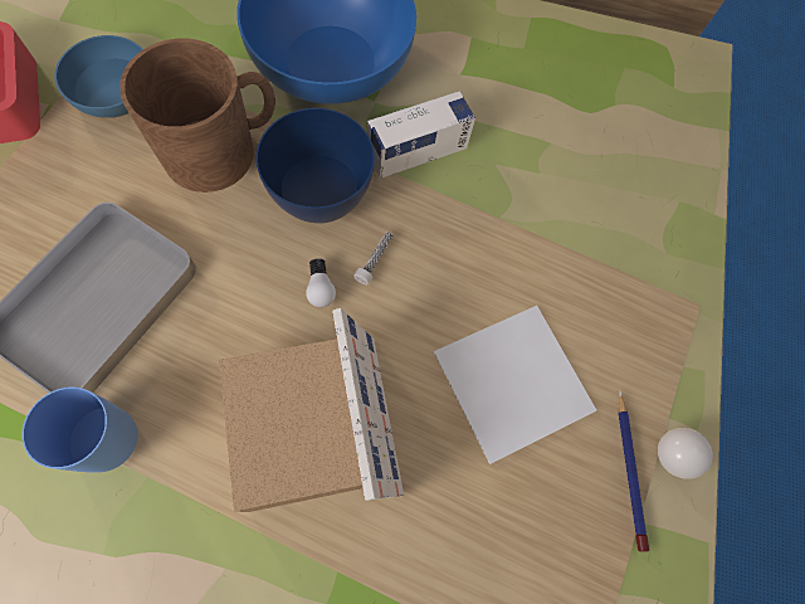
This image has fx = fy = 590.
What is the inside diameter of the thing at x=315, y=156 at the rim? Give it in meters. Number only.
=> 0.098
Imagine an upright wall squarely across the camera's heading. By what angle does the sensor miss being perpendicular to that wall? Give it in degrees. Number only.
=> 21
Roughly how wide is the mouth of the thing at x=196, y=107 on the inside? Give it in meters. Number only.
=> 0.083
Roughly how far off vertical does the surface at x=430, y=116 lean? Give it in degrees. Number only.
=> 90
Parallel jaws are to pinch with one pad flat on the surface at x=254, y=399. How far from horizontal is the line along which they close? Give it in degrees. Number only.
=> 90
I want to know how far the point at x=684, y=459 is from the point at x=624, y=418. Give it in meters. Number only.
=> 0.055
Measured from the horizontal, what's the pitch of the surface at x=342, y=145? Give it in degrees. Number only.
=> 71
